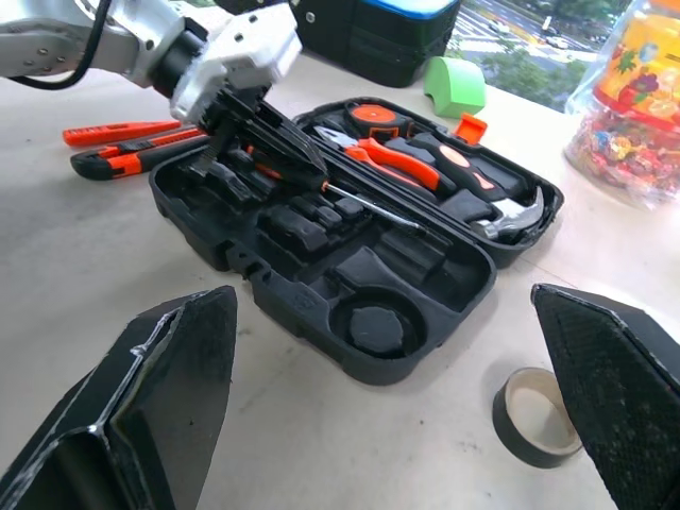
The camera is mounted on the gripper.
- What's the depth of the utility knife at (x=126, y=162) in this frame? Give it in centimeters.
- Roughly 33.9cm
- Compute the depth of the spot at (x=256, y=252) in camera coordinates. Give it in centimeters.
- Roughly 29.2cm
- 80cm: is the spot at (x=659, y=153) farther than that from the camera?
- No
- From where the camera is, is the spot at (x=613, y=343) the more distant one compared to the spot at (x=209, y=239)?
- No
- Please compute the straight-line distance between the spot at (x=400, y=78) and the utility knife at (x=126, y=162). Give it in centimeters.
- Roughly 37.6cm
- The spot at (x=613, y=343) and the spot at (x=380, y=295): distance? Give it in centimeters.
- Roughly 19.8cm
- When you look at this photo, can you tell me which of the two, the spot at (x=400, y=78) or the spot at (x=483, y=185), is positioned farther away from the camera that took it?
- The spot at (x=400, y=78)
